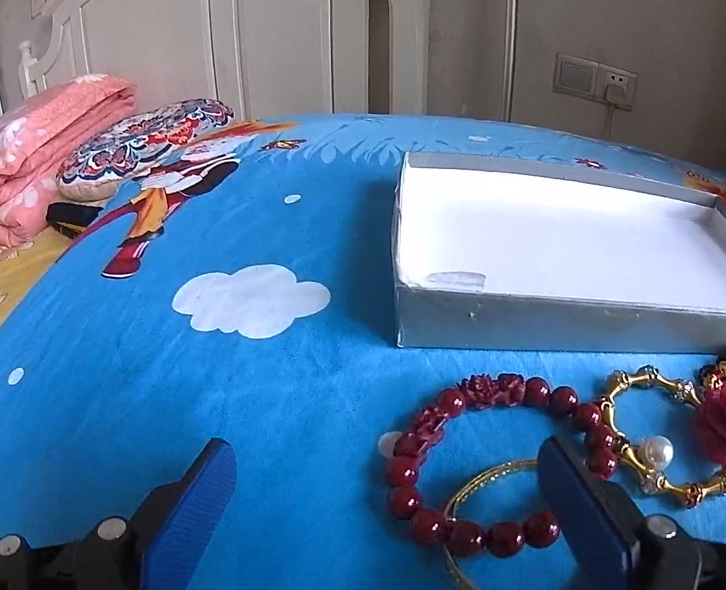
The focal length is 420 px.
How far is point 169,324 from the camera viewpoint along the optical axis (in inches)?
7.92

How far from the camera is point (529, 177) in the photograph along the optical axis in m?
0.289

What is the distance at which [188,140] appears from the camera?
2.016 feet

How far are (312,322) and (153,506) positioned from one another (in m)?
0.127

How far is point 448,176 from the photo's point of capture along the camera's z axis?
29.3cm

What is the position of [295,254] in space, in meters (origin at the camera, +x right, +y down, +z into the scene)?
(-0.040, -0.024, 0.244)

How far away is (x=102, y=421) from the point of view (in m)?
0.151

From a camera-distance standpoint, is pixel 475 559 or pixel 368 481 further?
pixel 368 481

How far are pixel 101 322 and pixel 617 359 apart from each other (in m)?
0.273

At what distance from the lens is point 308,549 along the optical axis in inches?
4.42

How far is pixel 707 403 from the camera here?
0.125 m

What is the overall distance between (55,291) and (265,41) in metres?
0.812

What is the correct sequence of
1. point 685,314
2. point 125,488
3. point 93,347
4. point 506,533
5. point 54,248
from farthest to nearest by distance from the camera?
1. point 54,248
2. point 93,347
3. point 685,314
4. point 125,488
5. point 506,533

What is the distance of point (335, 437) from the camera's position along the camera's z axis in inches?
5.76

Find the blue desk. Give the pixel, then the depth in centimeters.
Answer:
(254,415), 15.5 centimeters

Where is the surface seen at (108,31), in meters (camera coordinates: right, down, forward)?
(-0.764, -0.804, 0.880)

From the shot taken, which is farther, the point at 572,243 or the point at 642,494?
the point at 572,243

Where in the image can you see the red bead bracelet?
[456,428]

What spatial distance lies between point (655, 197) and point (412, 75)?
23.90 inches
